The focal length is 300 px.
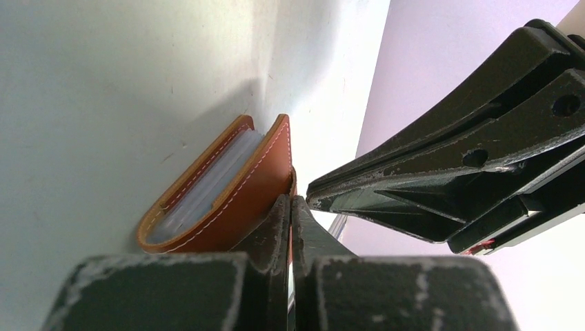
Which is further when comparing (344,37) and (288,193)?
(344,37)

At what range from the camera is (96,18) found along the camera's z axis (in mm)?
65

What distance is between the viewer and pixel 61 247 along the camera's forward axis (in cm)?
7.2

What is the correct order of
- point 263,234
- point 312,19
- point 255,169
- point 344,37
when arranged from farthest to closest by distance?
point 344,37, point 312,19, point 255,169, point 263,234

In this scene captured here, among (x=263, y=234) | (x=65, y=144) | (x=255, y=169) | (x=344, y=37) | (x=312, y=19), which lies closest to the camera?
(x=65, y=144)

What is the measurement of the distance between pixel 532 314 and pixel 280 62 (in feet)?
2.384

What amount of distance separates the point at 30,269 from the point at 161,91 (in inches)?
2.14

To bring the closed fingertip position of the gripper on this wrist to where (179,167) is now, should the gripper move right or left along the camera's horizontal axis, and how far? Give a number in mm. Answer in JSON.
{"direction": "left", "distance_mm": 39}

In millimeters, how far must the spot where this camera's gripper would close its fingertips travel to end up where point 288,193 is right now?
5

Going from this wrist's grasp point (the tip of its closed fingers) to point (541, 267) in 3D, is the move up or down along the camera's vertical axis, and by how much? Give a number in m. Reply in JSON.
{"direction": "down", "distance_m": 0.170}

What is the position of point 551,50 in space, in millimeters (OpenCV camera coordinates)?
(97, -44, 110)

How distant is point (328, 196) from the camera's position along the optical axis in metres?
0.150

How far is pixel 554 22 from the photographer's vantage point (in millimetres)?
430

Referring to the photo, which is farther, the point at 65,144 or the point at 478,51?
the point at 478,51

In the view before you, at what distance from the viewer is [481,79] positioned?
0.425ft

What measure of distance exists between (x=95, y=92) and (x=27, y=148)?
0.019 metres

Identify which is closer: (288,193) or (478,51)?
(288,193)

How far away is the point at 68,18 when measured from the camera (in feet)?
0.198

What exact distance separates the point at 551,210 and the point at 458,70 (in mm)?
443

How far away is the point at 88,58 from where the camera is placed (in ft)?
0.217

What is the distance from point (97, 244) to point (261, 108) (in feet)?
0.308

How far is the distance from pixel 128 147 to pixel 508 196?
0.149 m

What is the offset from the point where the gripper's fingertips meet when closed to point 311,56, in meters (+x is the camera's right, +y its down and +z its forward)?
(0.013, -0.091, 0.047)

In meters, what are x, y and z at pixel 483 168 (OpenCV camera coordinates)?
(0.077, 0.001, 0.119)

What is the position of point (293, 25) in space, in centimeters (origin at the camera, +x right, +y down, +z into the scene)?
(0.0, -7.6, 15.8)

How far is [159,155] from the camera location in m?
0.094

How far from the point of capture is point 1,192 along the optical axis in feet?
0.189
